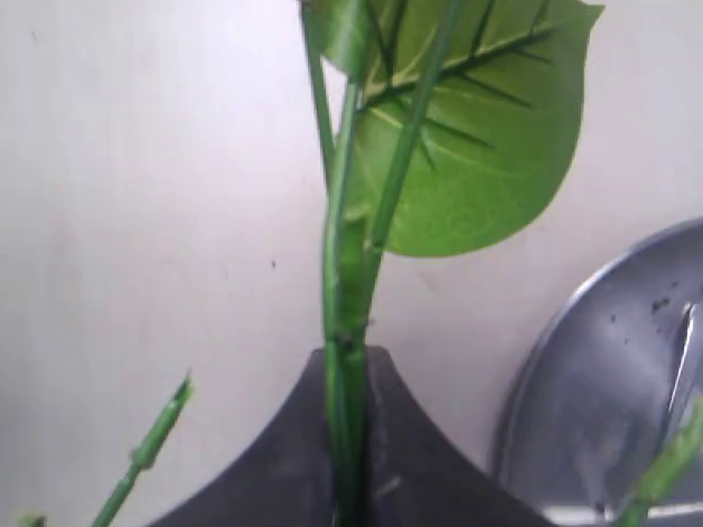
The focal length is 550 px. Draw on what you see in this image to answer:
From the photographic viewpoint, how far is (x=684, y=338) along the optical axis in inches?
10.21

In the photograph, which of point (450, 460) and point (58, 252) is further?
point (58, 252)

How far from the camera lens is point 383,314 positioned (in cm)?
25.5

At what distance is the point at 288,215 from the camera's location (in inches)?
10.02

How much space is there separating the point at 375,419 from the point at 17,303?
0.720ft

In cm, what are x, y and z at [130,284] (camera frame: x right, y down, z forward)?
(-9.9, 0.9, 24.9)

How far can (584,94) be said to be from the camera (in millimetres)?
263

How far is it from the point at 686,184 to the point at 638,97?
1.85 inches

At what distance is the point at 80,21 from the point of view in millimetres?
254

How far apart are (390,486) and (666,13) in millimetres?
287

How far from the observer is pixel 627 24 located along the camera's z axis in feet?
0.869

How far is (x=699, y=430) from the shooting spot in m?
0.256

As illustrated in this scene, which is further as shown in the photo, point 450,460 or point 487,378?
point 487,378

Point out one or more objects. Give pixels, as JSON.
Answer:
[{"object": "leaf", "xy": [477, 142]}]

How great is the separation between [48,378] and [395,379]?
204mm

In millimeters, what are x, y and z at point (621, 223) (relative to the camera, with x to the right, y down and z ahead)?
(127, -19, 261)

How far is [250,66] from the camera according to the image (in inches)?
10.06
